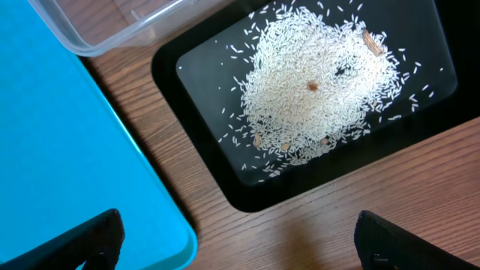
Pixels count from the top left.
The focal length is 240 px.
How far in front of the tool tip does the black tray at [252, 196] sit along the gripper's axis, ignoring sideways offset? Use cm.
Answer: 15.8 cm from the fingertips.
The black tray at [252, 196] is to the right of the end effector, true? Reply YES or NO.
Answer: YES
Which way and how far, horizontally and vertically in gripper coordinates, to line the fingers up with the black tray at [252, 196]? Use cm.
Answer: Go 1.6 cm right and 11.4 cm down.
